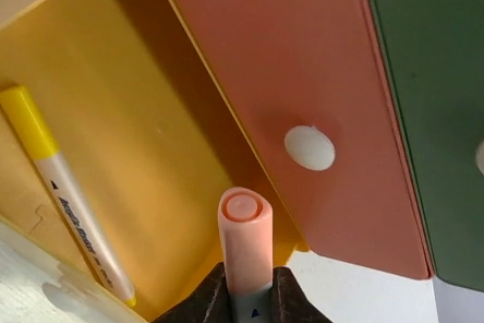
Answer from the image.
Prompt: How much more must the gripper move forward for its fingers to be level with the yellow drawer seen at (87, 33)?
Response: It's 11.5 cm.

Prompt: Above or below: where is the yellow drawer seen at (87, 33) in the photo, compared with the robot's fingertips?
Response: In the photo, the yellow drawer seen at (87, 33) is above the robot's fingertips.

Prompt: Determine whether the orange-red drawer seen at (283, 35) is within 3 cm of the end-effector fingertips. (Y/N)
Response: N

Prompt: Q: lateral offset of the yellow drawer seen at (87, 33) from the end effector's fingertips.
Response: Something like 8.2 cm left.

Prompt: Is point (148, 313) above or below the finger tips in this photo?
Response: In the photo, point (148, 313) is below the finger tips.

